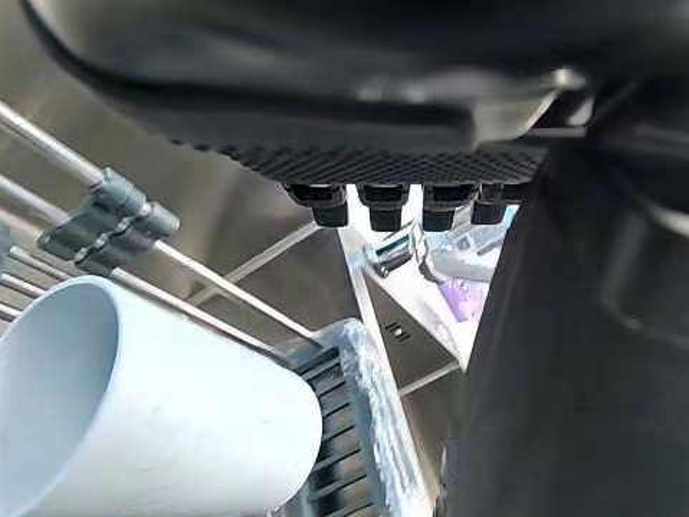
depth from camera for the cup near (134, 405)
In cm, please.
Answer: 14.1 cm.
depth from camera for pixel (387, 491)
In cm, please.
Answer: 25.4 cm.
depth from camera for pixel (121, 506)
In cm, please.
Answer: 14.9 cm.
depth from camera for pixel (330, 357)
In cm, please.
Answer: 32.5 cm.
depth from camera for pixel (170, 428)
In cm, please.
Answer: 14.8 cm.
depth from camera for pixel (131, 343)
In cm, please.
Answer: 14.5 cm.
